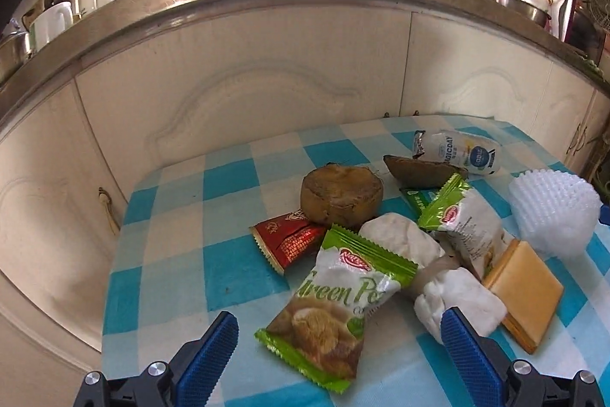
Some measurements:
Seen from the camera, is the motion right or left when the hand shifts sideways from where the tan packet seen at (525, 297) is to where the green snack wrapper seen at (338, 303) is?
Left

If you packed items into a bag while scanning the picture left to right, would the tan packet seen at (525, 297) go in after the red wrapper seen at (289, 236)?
Yes

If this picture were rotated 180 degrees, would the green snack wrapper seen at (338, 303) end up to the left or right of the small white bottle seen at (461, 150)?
Right

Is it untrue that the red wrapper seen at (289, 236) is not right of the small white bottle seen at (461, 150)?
No

